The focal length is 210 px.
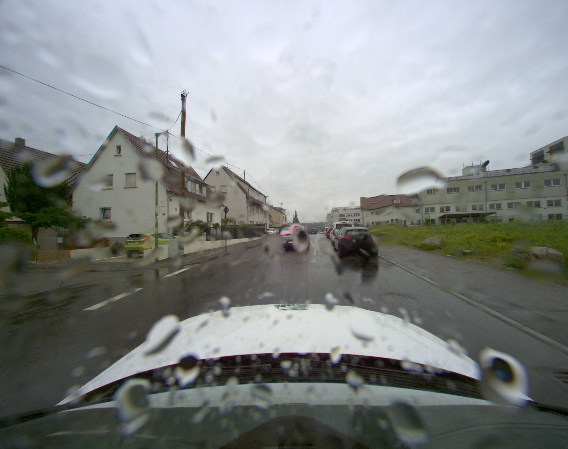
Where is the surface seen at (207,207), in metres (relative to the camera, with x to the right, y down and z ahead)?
(-8.89, -1.73, 23.38)

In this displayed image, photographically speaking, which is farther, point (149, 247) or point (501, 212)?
point (501, 212)

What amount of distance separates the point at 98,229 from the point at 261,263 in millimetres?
16911

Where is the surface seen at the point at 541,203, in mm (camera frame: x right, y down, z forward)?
(59632, -4568, 50011)

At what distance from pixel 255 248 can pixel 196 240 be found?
4.58m

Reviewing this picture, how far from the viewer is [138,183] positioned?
674 inches

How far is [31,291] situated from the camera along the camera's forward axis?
235 inches

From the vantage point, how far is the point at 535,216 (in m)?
50.3

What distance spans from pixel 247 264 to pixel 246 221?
86.1 ft

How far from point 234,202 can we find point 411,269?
102ft

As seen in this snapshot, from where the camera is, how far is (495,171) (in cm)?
5523

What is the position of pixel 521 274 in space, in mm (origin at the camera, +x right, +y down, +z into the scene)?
(5842, 1273, 5316)

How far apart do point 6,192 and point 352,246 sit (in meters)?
25.0

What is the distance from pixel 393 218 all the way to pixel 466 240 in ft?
180

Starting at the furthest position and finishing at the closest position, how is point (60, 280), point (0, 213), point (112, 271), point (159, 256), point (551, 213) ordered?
1. point (551, 213)
2. point (0, 213)
3. point (159, 256)
4. point (112, 271)
5. point (60, 280)

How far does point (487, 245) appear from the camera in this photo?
927cm

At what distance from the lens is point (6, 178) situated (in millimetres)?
15798

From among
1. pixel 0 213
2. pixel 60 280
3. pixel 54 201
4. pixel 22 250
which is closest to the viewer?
pixel 60 280

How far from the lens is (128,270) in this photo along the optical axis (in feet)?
29.2

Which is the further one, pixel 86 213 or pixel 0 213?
pixel 86 213

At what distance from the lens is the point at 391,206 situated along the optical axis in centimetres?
6081

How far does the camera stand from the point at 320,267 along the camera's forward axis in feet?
25.5

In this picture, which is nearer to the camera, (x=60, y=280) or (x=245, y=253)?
(x=60, y=280)
